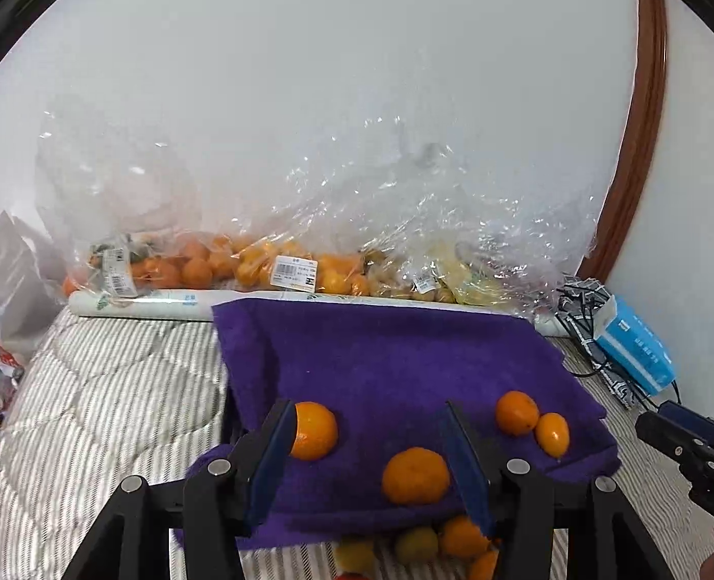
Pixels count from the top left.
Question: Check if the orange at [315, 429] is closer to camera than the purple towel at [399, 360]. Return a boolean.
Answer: true

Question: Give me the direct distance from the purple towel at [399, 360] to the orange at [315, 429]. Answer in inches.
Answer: approximately 5.2 inches

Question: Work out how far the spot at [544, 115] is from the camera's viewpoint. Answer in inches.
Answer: approximately 15.9 inches

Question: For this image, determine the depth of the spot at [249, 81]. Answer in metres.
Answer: approximately 0.318 metres

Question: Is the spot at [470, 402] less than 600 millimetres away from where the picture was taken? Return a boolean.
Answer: true

